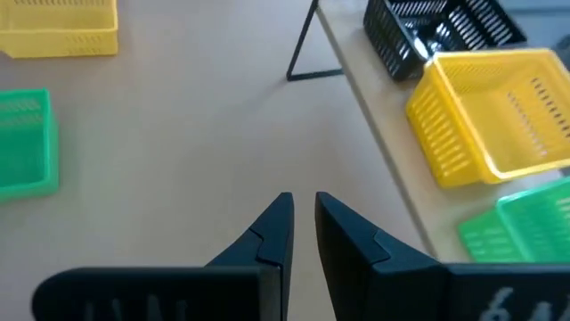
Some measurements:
1. Looking at this photo, would you say the spot at x=517, y=45 is nearer to the camera than the spot at x=184, y=139? Reply YES or NO.
YES
2. Let me know whether the spot at x=329, y=136 is farther from the camera than 30 centimetres. Reply YES or NO.
YES
3. Which is the closer of the two, the spot at x=408, y=35 or the spot at x=313, y=301?
The spot at x=408, y=35
4. I'm wondering how far the spot at x=313, y=301 is from the spot at x=184, y=139.
26.1 centimetres
5. Where along the depth axis is the spot at x=502, y=104, counting from the camera?
30.7 centimetres
6. What's the camera's distance to the spot at x=215, y=215?
35.5 centimetres
7. How far from the spot at x=215, y=215 is the spot at x=502, y=104?
34.7 centimetres
